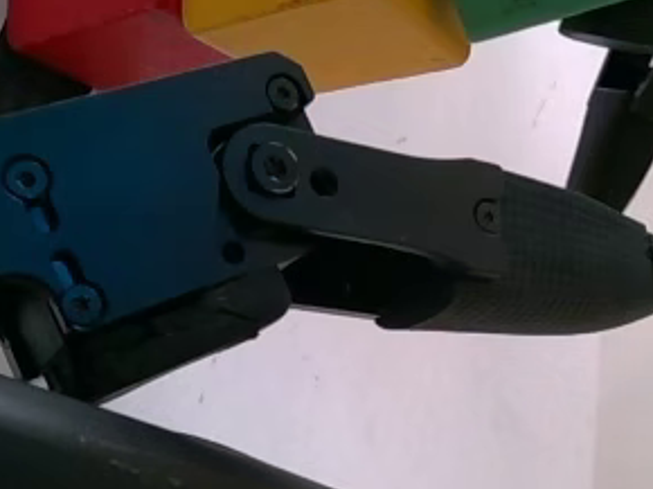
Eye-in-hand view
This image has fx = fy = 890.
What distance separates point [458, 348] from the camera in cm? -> 43.5cm.
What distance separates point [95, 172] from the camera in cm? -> 8.6cm.
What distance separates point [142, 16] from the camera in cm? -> 18.8cm.
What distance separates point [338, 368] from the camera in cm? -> 33.8cm.
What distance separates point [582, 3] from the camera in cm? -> 18.1cm.
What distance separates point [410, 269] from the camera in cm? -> 10.4cm.
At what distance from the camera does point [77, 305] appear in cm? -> 8.3cm.
